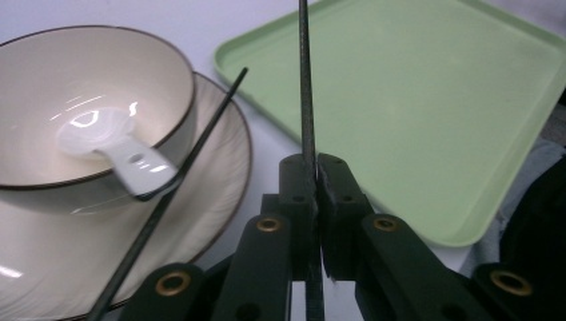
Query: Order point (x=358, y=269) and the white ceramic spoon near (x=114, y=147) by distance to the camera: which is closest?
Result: point (x=358, y=269)
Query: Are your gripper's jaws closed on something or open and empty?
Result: They are closed on a thin, dark stick that looks like a chopstick.
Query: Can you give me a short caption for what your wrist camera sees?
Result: A robot gripper holds a thin dark stick above a table set with dishes and a tray.
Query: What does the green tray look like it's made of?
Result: It looks like it's made of smooth plastic.
